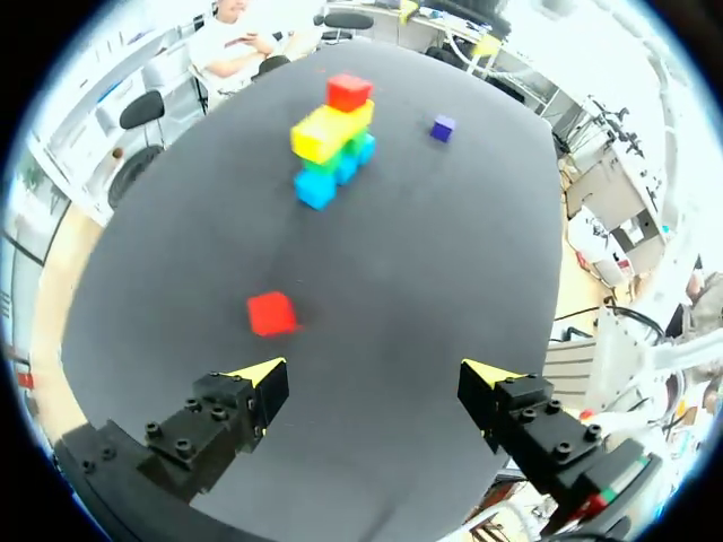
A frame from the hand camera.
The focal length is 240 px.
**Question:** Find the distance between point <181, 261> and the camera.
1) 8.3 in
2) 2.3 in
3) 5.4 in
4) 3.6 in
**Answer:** 1

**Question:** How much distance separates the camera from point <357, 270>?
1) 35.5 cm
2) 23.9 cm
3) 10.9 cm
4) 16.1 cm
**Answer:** 2

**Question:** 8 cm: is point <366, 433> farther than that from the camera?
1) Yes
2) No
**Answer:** 1

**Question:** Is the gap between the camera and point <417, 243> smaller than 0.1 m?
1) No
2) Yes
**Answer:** 1

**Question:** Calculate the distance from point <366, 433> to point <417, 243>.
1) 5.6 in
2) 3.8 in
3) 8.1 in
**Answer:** 3

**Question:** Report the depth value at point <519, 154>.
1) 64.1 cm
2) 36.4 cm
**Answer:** 2

